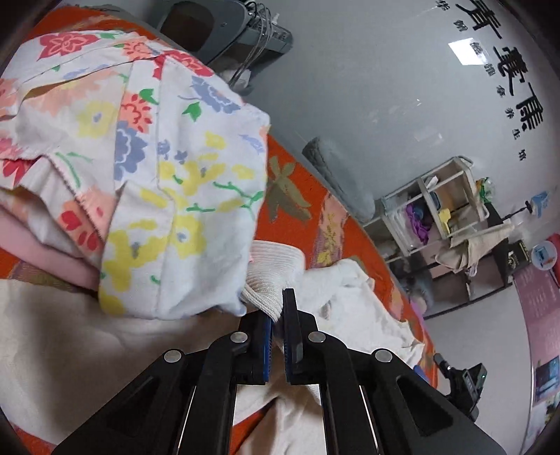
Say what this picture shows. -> A black gripper is positioned over light-coloured cloths and a floral fabric on an orange bed in a room with writing on the wall.
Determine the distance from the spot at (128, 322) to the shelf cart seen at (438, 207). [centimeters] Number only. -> 116.9
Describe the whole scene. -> The camera looks across a bed with an orange patterned cover, on which white and cream cloths and a floral fabric are piled. Black gripper fingers reach in from the bottom of the view. Behind the bed are a pale wall with large dark written characters and a small shelf unit holding various items.
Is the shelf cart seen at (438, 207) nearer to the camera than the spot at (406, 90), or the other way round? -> spot at (406, 90)
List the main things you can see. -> Floral fabric, cream cloths, orange bed cover, black gripper, shelf unit, wall writing
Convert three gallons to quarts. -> 12 quarts
